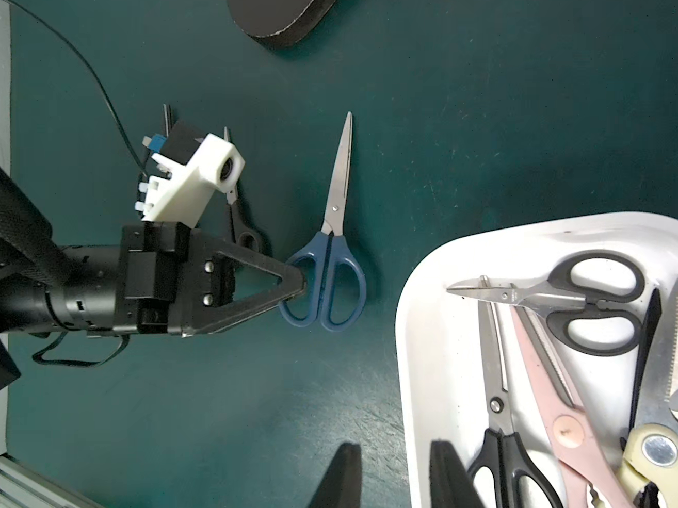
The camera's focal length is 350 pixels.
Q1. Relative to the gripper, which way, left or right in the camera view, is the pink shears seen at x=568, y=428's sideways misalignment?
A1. right

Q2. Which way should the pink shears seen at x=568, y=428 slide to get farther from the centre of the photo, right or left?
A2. right

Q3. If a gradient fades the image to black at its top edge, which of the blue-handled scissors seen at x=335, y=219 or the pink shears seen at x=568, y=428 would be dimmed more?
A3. the blue-handled scissors

